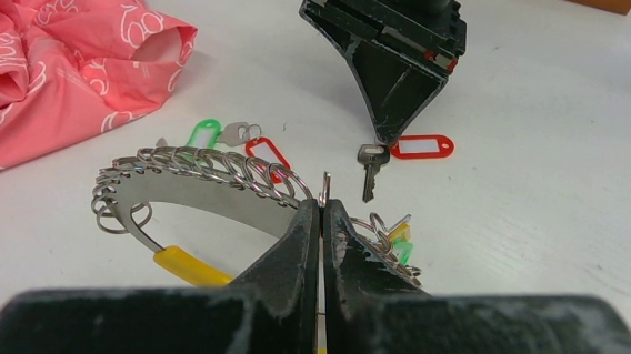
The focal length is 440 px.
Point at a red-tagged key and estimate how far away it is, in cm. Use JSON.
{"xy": [414, 147], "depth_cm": 33.1}
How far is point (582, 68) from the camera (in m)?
0.373
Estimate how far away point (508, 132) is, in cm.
33.4
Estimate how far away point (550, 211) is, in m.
0.289
